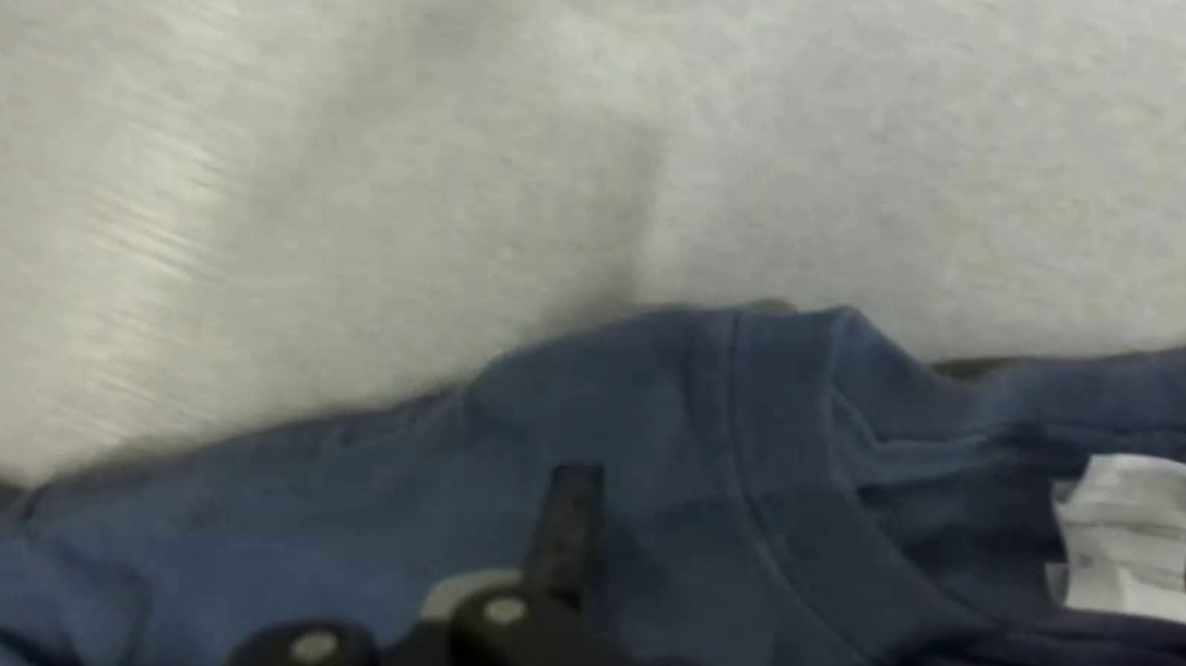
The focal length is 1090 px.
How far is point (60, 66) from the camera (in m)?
0.174
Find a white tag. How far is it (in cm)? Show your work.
Position in the image: (1125, 509)
Edges: (1123, 455), (1133, 614)
Span in pixels = sqrt((1133 - 1123)^2 + (614 - 455)^2) = 159 px
Physical span ≈ 2.8 cm
Distance from the camera = focal length * physical span / span in pixels = 1090 * 2.8 / 159 = 19.2 cm
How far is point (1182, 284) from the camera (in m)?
0.189
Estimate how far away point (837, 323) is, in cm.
18.5
